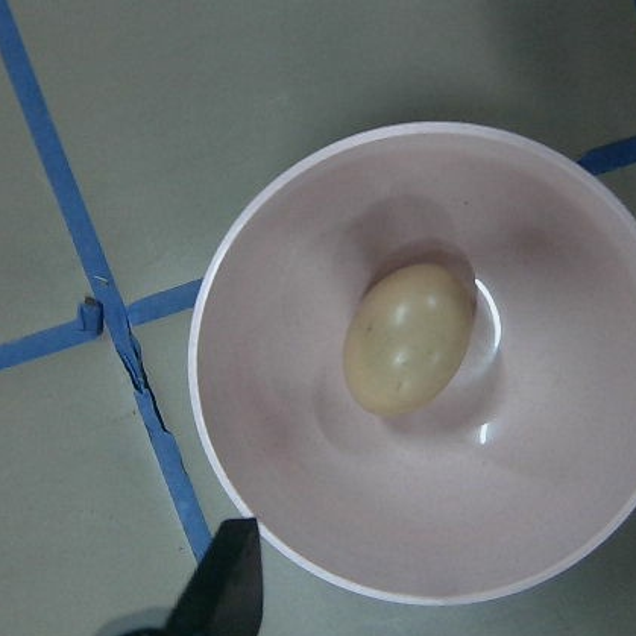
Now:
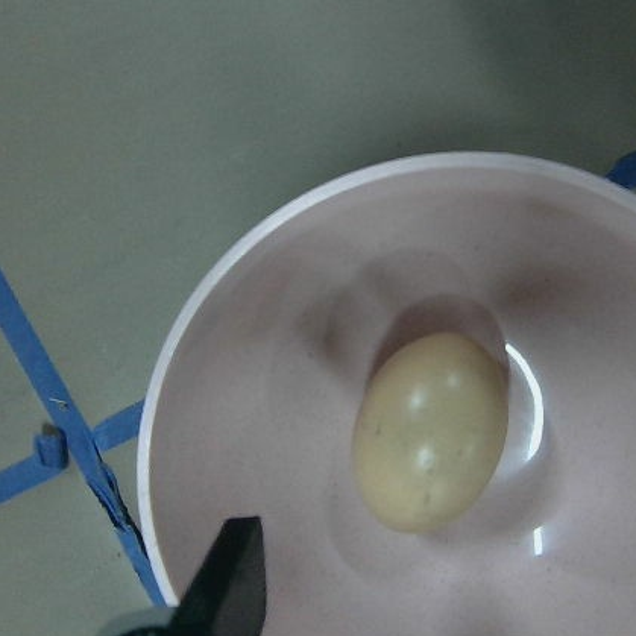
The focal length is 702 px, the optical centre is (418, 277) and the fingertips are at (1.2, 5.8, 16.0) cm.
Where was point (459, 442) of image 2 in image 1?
[430, 348]
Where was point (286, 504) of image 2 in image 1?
[286, 381]
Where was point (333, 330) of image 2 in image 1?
[342, 250]
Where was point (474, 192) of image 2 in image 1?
[473, 157]
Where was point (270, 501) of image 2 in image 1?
[274, 376]
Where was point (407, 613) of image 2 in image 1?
[369, 478]
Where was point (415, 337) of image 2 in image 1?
[407, 264]
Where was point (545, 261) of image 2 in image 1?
[518, 221]
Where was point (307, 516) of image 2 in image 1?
[301, 394]
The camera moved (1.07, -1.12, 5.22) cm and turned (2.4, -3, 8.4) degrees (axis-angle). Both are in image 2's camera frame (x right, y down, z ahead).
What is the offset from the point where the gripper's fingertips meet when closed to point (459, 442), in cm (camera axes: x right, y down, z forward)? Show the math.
In image 1: (430, 348)
Lens distortion: small
Corrected for the turn = (430, 348) rotated by (-2.4, 3, -8.4) degrees = (479, 373)
Disparity in y = 373 − 442 = -69 px
Pixels from centre = 373 − 277 = 96 px
Depth = (focal length × move down − pixels from centre × move ahead) / disparity = (702 × (-1.12) − 96 × 5.22) / (-69) = (-786.24 − 501.12) / (-69) = -1287.36 / (-69) = 18.7 cm
Right of the camera = (x − centre x) × depth / focal length = (459 − 418) × 18.7 / 702 = 1.1 cm
Down from the camera = (y − centre y) × depth / focal length = (442 − 277) × 18.7 / 702 = 4.4 cm
Offset = (right, down, depth) − fingertips = (1.1, 4.4, 18.7) − (1.2, 5.8, 16.0) = (-0.1, -1.4, 2.7) cm
If I closed now, would that point be between the fingertips? no
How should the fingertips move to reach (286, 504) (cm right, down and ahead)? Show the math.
In image 1: (286, 381)
Lens distortion: small
Corrected for the turn = (286, 381) rotated by (-2.4, 3, -8.4) degrees = (341, 426)
Disparity in y = 426 − 504 = -78 px
Pixels from centre = 426 − 277 = 149 px
Depth = (focal length × move down − pixels from centre × move ahead) / disparity = (702 × (-1.12) − 149 × 5.22) / (-78) = (-786.24 − 777.78) / (-78) = -1564.02 / (-78) = 20.1 cm
Right of the camera = (x − centre x) × depth / focal length = (286 − 418) × 20.1 / 702 = -3.8 cm
Down from the camera = (y − centre y) × depth / focal length = (504 − 277) × 20.1 / 702 = 6.5 cm
Offset = (right, down, depth) − fingertips = (-3.8, 6.5, 20.1) − (1.2, 5.8, 16.0) = (-5.0, 0.7, 4.1) cm
If I closed now, would that point be between the fingertips? no
